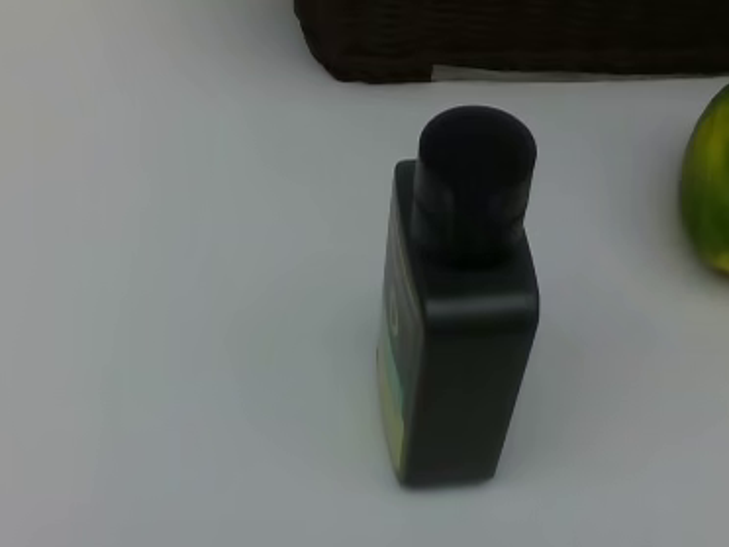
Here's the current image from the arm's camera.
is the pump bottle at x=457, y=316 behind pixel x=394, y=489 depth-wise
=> No
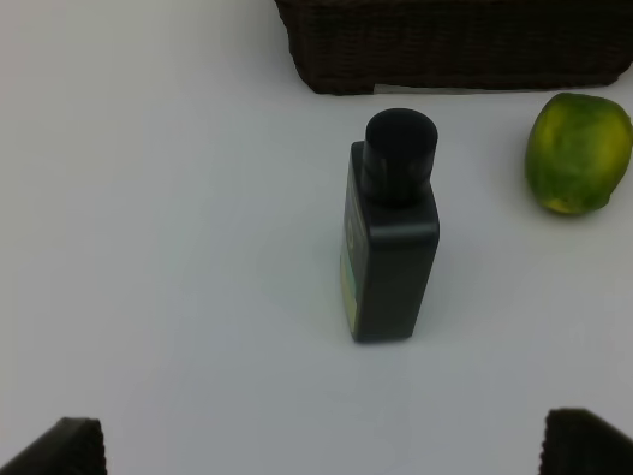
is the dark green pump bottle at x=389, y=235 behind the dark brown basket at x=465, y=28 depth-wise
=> No
